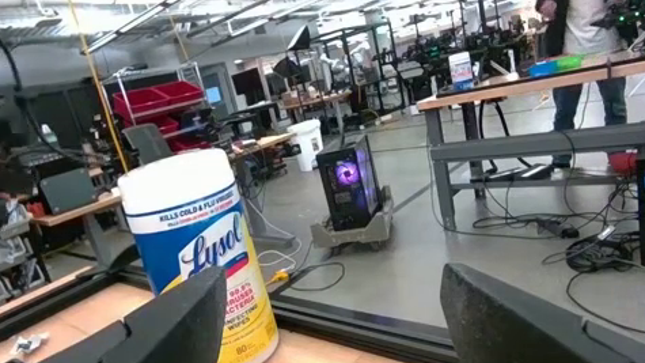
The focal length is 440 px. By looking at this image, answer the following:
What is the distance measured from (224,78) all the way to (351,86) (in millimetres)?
1375

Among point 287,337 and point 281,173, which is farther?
point 281,173

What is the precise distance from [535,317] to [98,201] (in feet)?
7.19

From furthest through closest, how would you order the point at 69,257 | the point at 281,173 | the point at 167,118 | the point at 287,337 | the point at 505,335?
the point at 281,173, the point at 167,118, the point at 69,257, the point at 287,337, the point at 505,335

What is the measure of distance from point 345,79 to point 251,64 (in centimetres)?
105.9

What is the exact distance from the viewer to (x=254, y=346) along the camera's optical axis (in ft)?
1.34

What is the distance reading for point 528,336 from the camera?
0.243ft

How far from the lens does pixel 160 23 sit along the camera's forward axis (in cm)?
449.4

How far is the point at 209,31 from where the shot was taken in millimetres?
4762

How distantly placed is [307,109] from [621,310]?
3611mm

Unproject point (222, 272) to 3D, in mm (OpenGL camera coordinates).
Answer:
(-23, -21, -99)

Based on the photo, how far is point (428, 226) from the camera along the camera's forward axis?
2.88 m

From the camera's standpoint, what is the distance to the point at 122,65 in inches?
169.30

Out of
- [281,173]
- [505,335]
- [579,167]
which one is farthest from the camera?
[281,173]

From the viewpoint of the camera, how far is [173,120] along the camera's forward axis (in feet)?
12.49

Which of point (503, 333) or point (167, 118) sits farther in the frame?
point (167, 118)

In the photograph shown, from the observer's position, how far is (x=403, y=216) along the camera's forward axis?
313.3 centimetres

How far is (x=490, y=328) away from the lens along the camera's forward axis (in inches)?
3.35

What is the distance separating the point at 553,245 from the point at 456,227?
0.56 metres

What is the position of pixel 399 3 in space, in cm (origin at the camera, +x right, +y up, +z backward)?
(83.9, 196.2, -504.6)

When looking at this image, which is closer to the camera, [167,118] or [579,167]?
[579,167]

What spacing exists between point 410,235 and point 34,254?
2065 mm

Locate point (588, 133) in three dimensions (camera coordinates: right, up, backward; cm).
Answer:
(114.3, 20.2, -199.7)
